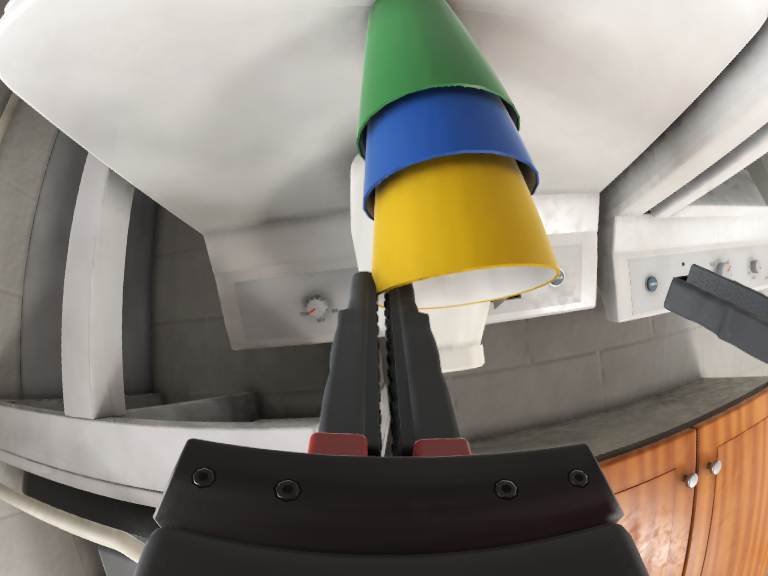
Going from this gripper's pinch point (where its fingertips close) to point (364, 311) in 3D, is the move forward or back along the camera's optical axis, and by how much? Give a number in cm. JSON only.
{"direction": "back", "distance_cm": 4.0}

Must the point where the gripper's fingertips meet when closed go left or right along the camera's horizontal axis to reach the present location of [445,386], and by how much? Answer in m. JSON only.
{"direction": "right", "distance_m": 0.018}

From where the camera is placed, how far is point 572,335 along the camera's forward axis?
0.83 metres

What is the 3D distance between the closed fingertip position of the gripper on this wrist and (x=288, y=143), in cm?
25.1

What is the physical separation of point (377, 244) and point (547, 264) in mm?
71

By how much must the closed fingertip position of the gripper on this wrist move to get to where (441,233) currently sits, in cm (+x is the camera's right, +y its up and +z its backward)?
(2.3, 2.0, 3.9)

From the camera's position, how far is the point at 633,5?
16.8 cm

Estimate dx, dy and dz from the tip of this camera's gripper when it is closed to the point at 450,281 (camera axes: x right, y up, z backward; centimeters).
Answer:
(4.0, 0.4, -4.0)

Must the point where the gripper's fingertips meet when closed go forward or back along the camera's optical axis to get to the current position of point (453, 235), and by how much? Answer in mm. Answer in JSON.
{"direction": "back", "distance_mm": 41}

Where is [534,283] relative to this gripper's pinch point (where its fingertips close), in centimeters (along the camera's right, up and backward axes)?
(8.1, 0.3, -0.9)

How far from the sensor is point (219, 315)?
0.88 m

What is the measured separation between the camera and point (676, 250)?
567 mm

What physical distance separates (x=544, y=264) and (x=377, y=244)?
70 mm

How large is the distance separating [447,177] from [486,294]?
8.8 cm

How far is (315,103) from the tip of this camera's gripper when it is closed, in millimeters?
214

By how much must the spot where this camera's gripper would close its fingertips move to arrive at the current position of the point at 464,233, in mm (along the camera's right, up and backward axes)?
(31, 20, 42)

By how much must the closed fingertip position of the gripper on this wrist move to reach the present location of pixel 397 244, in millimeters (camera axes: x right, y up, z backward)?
(7, 17, 28)

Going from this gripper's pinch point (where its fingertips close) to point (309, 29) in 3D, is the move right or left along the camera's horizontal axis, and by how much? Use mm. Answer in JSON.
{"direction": "left", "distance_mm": 51}

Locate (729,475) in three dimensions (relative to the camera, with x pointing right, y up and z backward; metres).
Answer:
(0.685, -0.372, -0.404)

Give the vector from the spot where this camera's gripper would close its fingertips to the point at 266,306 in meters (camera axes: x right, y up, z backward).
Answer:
(-0.195, -0.031, -0.411)
